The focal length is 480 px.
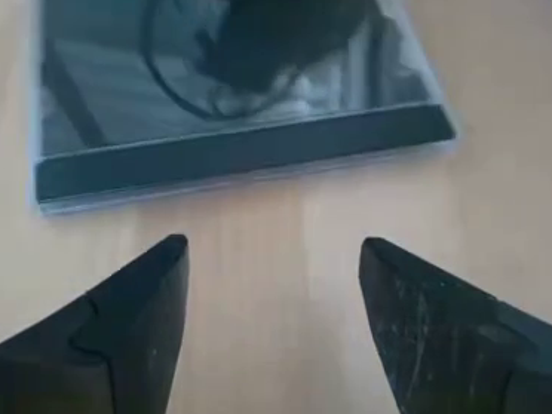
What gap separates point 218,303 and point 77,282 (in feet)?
0.13

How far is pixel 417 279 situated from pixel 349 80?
97mm

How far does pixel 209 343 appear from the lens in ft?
0.42

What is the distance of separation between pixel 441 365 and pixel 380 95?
0.351ft

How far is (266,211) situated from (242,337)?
1.48 inches

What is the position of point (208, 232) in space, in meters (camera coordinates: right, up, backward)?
(-0.020, -0.007, -0.140)

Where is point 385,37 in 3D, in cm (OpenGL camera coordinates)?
(3.9, 6.1, -17.5)

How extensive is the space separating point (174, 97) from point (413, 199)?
81 mm

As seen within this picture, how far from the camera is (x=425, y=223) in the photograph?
15.0 centimetres

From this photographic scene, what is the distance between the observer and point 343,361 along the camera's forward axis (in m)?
0.13

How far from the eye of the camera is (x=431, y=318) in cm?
7.9

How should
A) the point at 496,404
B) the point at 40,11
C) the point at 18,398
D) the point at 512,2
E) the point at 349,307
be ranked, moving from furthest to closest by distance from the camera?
the point at 512,2 → the point at 40,11 → the point at 349,307 → the point at 496,404 → the point at 18,398

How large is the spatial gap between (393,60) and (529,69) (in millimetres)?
51

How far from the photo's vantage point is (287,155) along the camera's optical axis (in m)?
0.15

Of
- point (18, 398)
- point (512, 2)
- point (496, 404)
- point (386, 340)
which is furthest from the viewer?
point (512, 2)

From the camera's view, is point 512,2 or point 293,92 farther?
point 512,2

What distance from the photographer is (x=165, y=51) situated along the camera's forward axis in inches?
6.19

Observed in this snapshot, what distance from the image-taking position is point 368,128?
6.18 inches

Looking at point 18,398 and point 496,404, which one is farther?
point 496,404

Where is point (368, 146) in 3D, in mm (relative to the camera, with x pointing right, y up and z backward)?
(29, 19, -154)

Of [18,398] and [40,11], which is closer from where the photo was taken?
[18,398]

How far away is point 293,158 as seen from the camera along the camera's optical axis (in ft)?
0.48

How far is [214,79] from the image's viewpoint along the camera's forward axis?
6.09 inches
